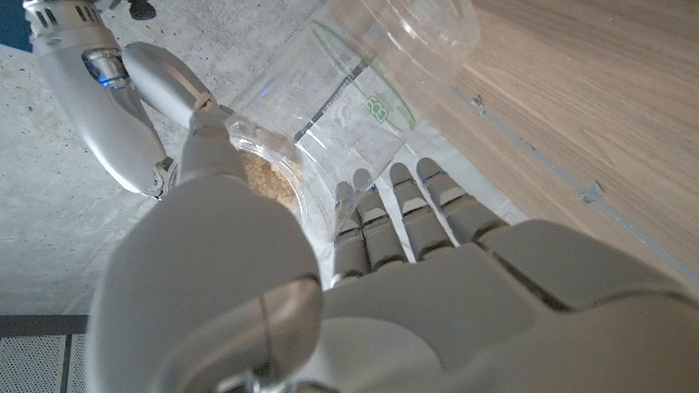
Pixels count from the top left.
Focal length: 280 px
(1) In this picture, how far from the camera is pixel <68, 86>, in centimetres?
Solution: approximately 17.5 cm
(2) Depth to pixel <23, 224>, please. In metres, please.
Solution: approximately 0.828 m
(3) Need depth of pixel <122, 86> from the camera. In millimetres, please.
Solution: approximately 186 mm
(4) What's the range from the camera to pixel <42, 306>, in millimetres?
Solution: approximately 1056 mm
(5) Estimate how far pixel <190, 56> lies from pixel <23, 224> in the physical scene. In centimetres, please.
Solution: approximately 71.1 cm
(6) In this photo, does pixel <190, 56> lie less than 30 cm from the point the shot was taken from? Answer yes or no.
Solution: no
